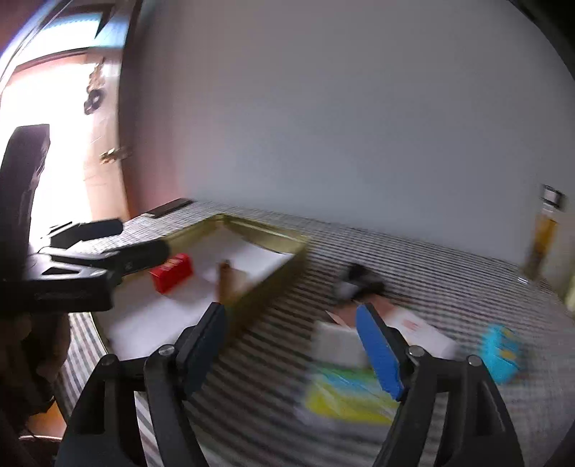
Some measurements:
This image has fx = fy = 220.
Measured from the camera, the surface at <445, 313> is 230 millimetres away.
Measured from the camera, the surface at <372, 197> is 447 millimetres away.
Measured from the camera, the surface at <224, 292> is 266 millimetres away.
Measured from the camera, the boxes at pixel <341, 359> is 171 millimetres away.
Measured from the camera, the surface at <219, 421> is 127 millimetres away.
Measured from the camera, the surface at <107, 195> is 777 millimetres away.
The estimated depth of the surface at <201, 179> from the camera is 642 millimetres.
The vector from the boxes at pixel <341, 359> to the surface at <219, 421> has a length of 117 millimetres.
